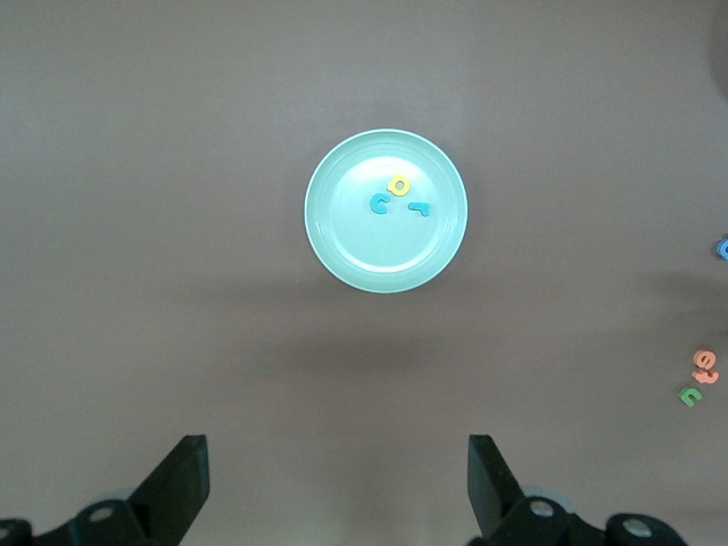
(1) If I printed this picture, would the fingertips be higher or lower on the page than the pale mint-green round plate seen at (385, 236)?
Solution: The fingertips are lower in the picture.
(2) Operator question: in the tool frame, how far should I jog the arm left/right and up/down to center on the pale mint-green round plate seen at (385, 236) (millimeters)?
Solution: In the tool frame, pointing the fingers straight at the pale mint-green round plate seen at (385, 236) calls for a shift of 32 millimeters to the right and 80 millimeters up.
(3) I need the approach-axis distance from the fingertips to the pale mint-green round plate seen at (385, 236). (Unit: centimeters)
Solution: Roughly 40.1 centimeters ahead of the tips.
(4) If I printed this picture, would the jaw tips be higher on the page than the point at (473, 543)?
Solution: Yes.
